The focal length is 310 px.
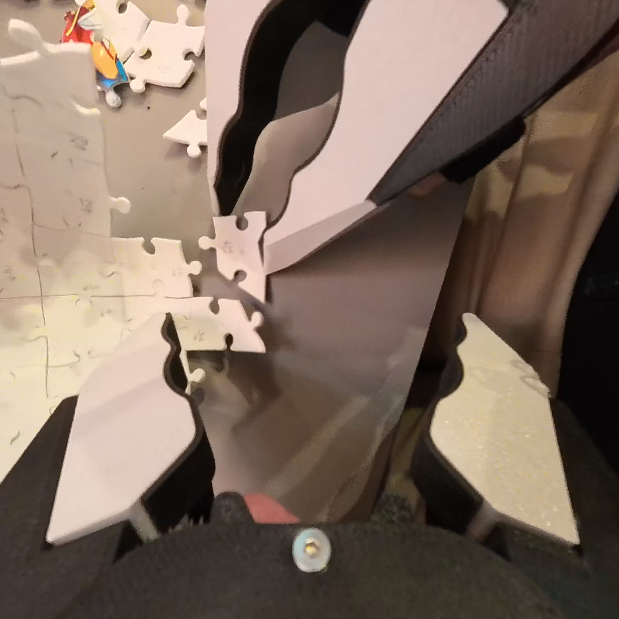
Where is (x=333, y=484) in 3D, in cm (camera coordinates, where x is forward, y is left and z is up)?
(12.9, -1.1, -7.6)

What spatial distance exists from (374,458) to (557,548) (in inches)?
3.36

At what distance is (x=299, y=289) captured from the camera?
13.8 cm

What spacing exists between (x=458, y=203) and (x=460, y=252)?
3.0cm

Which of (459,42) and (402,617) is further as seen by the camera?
(459,42)

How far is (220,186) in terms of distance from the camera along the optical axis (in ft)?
0.393

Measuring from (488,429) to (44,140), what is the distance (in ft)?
0.486

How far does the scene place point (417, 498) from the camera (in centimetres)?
12.8

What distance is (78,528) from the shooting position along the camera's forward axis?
0.174 feet

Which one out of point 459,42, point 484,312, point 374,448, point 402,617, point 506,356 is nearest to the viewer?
point 402,617

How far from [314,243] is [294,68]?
0.187 feet

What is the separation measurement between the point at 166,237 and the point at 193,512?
0.117 m

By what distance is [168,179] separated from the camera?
143 mm

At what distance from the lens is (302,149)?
0.469 feet

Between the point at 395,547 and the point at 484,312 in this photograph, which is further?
the point at 484,312

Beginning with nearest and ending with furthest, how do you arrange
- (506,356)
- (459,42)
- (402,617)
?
(402,617), (459,42), (506,356)

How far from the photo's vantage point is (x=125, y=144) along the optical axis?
0.145 metres

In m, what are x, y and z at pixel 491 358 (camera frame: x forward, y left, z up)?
(0.092, -0.055, -0.015)

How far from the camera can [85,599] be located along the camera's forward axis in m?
0.041

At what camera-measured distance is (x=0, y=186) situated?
101 mm

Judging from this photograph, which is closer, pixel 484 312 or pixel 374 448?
pixel 374 448

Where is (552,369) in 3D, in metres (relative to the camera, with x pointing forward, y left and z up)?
(0.133, -0.106, -0.027)

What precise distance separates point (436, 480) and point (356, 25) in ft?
0.322
